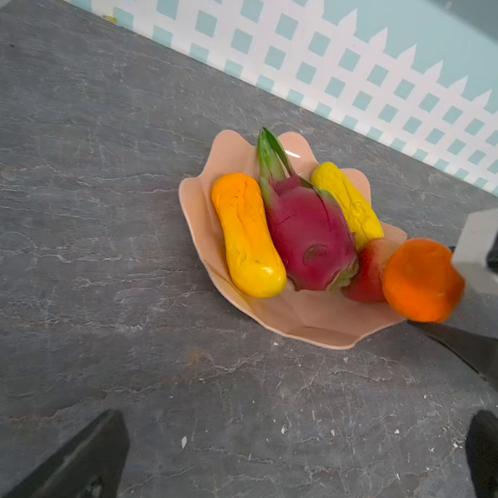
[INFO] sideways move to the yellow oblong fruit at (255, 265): left 29 millimeters
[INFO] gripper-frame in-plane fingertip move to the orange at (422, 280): right 95 millimeters and down 48 millimeters
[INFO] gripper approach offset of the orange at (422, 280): 144 millimeters
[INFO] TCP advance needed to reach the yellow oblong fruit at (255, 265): 190 millimeters
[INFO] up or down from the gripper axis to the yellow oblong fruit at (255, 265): down
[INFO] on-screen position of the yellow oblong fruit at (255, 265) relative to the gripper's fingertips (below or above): above
